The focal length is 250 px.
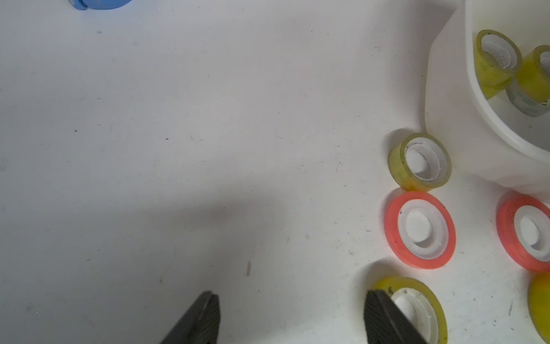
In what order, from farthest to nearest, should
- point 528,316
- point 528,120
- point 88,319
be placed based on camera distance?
point 528,120
point 528,316
point 88,319

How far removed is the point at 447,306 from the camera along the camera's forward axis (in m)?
0.17

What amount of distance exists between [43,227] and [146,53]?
0.13 m

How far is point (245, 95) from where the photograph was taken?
0.21 m

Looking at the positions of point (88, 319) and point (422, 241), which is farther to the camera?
point (422, 241)

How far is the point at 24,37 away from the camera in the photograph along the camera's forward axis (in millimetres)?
202

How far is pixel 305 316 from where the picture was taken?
0.16 metres

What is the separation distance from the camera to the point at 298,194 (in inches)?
7.33

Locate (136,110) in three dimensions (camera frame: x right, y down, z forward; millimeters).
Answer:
(-101, -43, 194)

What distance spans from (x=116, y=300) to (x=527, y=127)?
35.6cm

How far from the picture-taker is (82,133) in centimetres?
18.5

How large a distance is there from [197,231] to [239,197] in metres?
0.03

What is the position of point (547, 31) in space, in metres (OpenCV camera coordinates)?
(0.256, -0.124, 0.214)

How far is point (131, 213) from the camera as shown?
17.2 centimetres

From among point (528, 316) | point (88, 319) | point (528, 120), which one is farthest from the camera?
point (528, 120)

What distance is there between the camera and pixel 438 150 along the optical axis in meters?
0.19

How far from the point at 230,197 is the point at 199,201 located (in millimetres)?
20

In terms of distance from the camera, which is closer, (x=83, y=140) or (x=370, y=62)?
(x=83, y=140)

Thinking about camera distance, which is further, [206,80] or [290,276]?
[206,80]

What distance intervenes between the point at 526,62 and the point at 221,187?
0.928 ft

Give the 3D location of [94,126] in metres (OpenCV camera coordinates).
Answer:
(-0.125, -0.030, 0.187)

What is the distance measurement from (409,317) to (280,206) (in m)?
0.11

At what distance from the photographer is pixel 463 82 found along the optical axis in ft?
0.51
